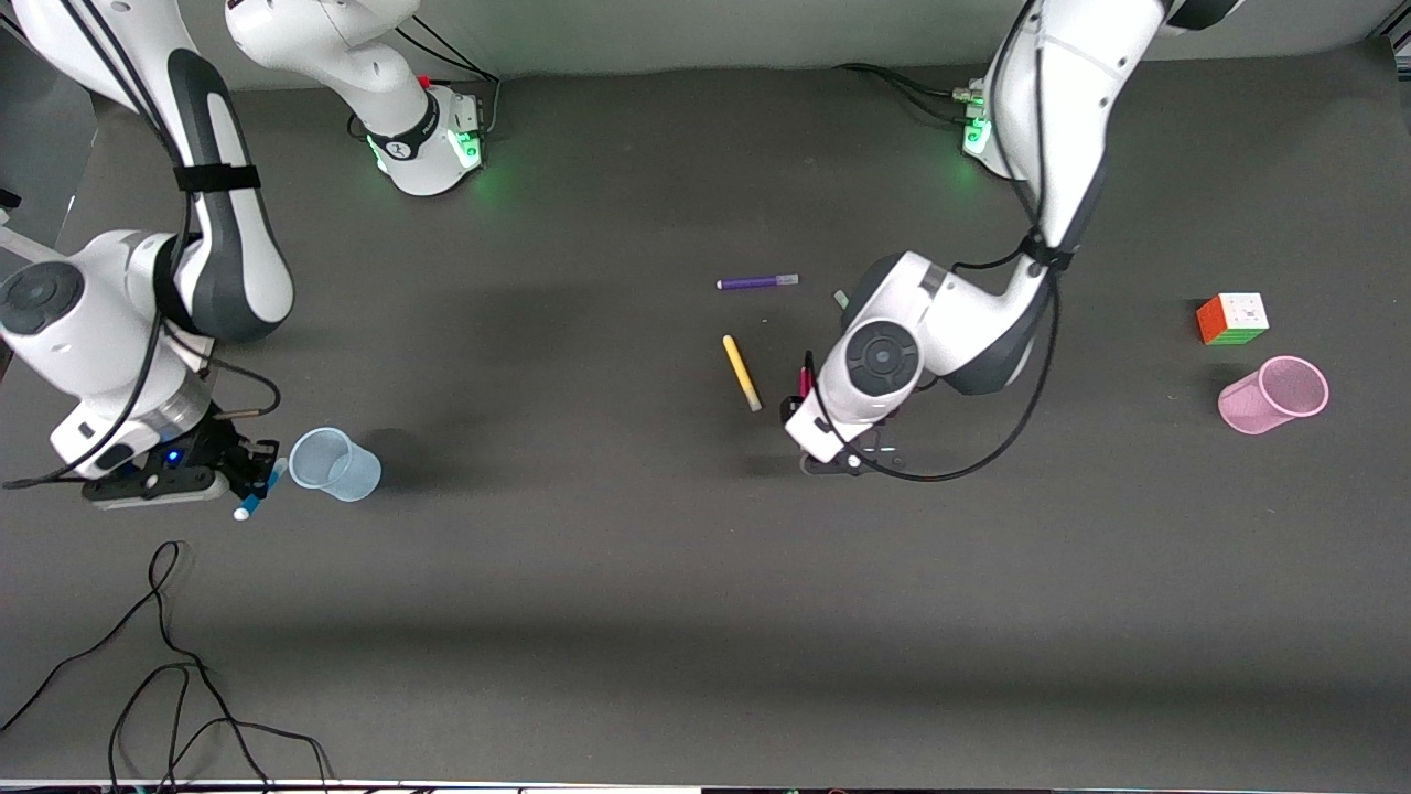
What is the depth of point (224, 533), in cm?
107.1
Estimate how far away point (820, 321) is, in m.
1.153
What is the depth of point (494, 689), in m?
0.981
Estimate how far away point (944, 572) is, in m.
1.006
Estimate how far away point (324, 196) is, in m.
1.278
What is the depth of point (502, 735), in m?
0.959
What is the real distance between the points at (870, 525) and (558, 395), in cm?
51.2
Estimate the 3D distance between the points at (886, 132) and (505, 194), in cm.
68.0
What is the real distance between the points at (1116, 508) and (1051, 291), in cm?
51.6
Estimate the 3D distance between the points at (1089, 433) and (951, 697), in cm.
43.6
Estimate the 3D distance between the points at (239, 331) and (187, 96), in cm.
20.5
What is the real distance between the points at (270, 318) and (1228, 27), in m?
1.553
